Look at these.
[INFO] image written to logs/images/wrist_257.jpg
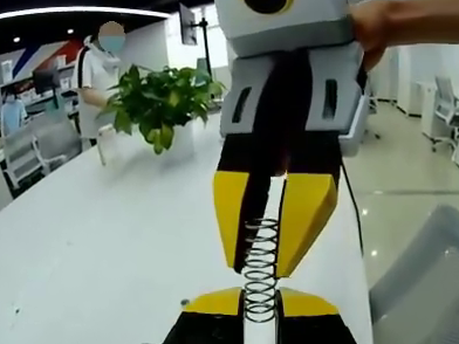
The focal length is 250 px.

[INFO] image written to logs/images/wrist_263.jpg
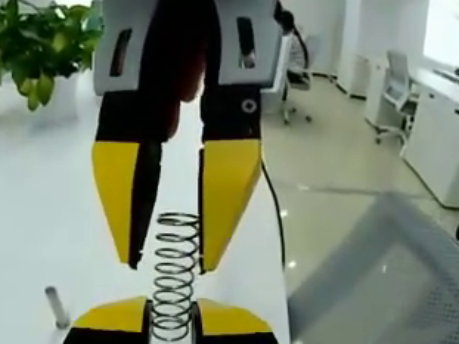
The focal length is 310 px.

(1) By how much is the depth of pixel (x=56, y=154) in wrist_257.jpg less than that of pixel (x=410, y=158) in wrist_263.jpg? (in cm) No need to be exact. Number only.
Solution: 78
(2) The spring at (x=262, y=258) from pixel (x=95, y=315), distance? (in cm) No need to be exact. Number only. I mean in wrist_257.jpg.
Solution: 36
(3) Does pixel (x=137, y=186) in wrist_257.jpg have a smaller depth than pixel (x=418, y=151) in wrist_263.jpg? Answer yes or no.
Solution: yes
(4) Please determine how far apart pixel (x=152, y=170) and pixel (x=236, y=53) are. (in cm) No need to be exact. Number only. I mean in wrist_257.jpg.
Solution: 69
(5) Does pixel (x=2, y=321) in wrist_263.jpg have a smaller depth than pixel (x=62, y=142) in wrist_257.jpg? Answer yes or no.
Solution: yes
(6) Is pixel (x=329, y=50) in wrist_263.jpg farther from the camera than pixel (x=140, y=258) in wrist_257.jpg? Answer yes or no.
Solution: yes
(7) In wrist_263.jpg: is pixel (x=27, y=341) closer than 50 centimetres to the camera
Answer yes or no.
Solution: yes
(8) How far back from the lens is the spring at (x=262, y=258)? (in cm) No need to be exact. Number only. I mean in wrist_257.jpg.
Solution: 11
